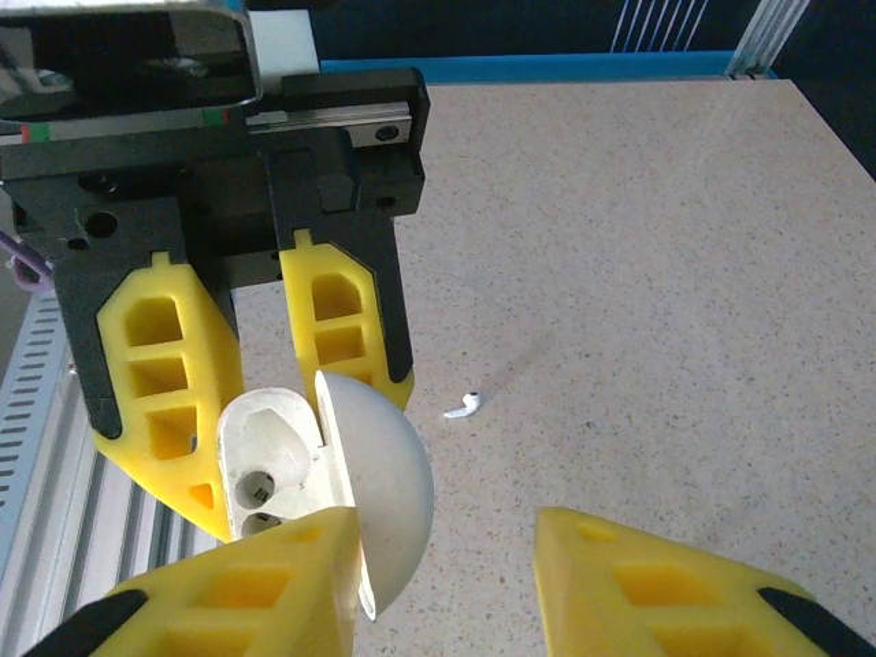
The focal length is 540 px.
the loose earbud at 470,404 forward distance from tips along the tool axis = 11.1 in
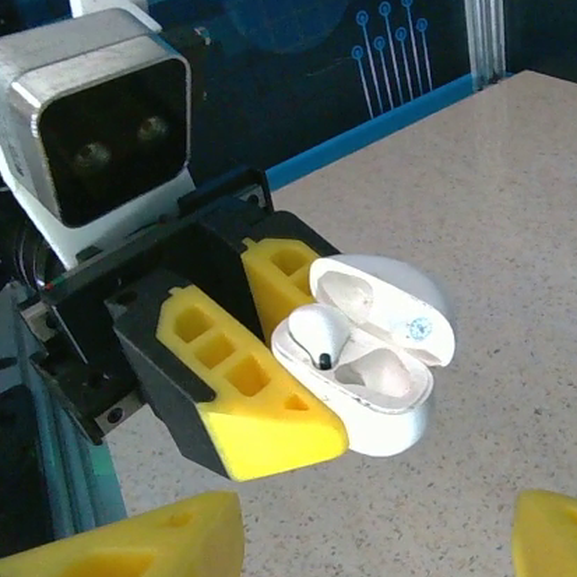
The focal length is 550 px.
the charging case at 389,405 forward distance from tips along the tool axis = 1.6 in
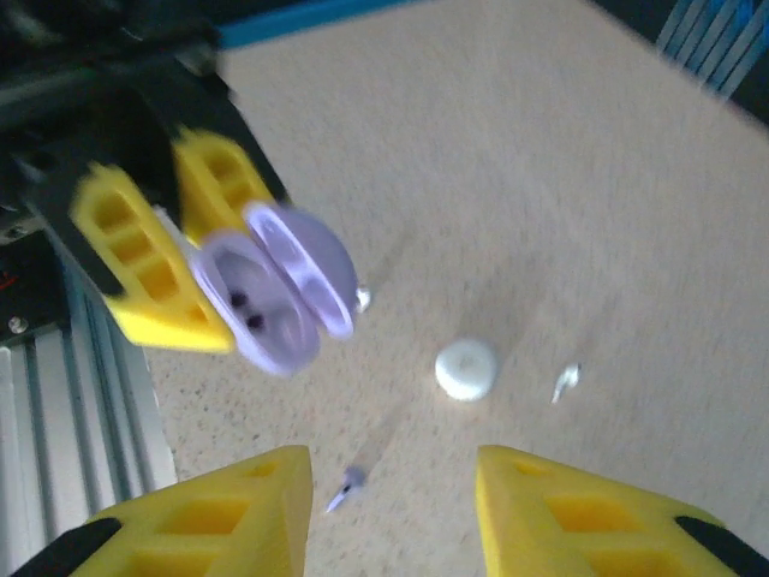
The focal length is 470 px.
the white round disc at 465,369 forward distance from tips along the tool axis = 9.2 in
